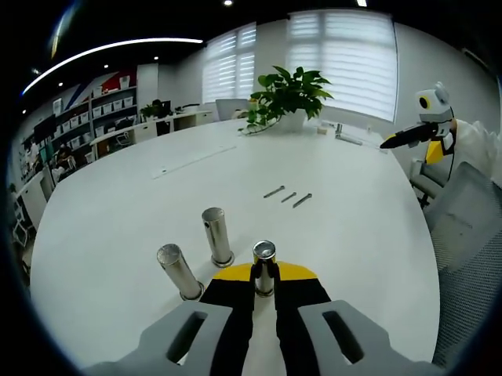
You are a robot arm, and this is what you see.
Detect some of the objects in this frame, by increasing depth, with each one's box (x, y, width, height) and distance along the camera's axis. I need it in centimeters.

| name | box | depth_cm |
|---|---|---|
| green potted plant | [239, 66, 94, 69] | 68.4 |
| white window blind | [202, 24, 54, 79] | 277.1 |

